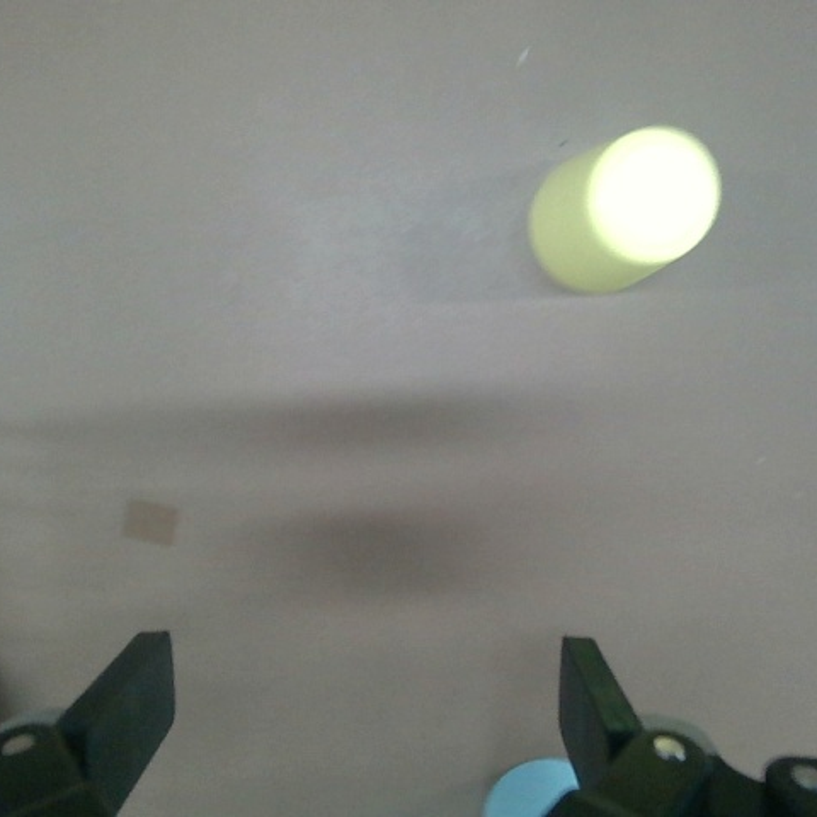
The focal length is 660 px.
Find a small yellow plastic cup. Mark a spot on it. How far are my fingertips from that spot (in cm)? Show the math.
Where the fingertips would meet: pixel (372, 651), depth ≈ 16.4 cm
Small yellow plastic cup: pixel (634, 203), depth ≈ 27.8 cm
Forward = object depth − fingertip depth = 27.8 − 16.4 = 11.4 cm
Right of the fingertips ≈ 10.3 cm
Down from the fingertips ≈ -14.8 cm
Distance = √(forward² + right² + down²) = √(11.4² + 10.3² + (-14.8)²) = 21.3 cm
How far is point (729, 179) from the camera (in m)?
0.36
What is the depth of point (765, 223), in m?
0.36
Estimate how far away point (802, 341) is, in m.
0.37
